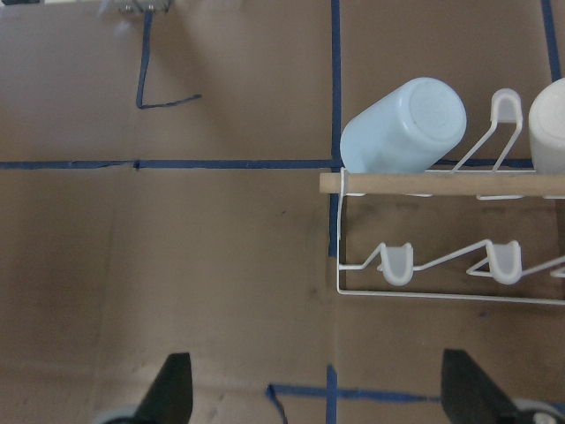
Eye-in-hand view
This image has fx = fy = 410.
Depth estimate for the spot at (454,109), please.
Answer:
29.1 centimeters.
What depth would a depth sensor at the camera report for the spot at (280,71)?
Answer:
48.7 centimeters.
Say how much deeper the spot at (102,209) sits than the spot at (552,154).
Answer:
17.8 centimeters.
What depth would a depth sensor at the camera report for the spot at (88,217)?
Answer:
47.8 centimeters.
